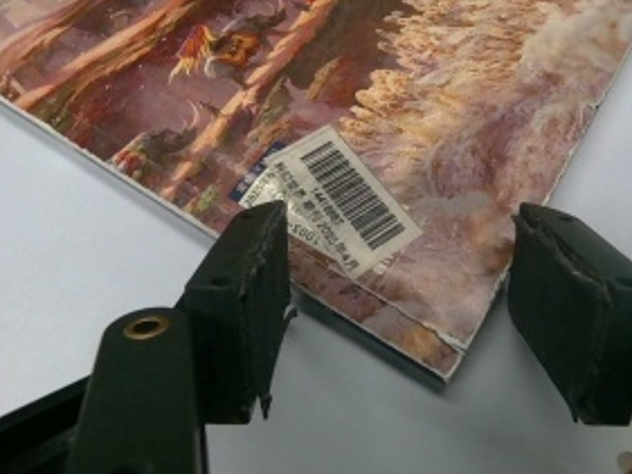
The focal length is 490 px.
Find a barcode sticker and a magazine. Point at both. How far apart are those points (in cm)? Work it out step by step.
Barcode sticker: pixel (347, 196), depth ~ 10.6 cm
Magazine: pixel (336, 68), depth ~ 13.0 cm
Gap across the image ~ 3.6 cm
Depth gap = 13.0 - 10.6 = 2.4 cm
Distance = sqrt(gap across the image**2 + depth gap**2) = sqrt(3.6**2 + 2.4**2) = 4.3 cm
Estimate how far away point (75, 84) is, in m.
0.141
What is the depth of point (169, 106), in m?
0.136
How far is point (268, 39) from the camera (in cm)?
14.5
